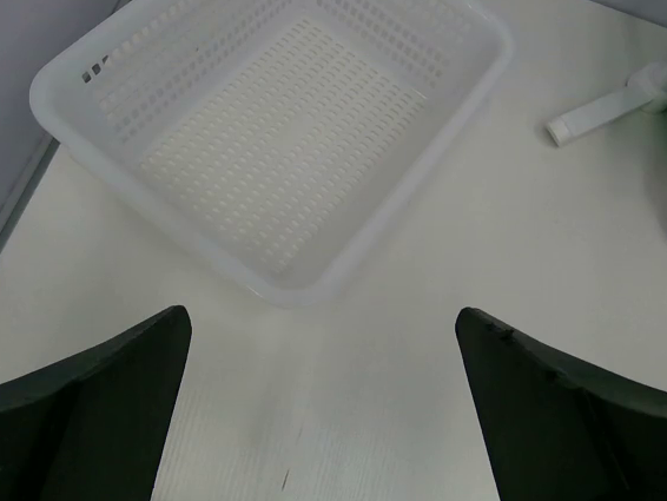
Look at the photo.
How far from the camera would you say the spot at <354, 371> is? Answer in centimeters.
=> approximately 40.0 cm
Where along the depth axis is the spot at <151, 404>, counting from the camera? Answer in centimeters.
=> approximately 11.9 cm
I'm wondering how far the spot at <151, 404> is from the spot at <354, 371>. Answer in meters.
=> approximately 0.296 m
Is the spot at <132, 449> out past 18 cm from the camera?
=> nope
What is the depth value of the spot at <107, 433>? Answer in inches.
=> approximately 3.8 in
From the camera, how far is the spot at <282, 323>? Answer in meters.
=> approximately 0.405 m
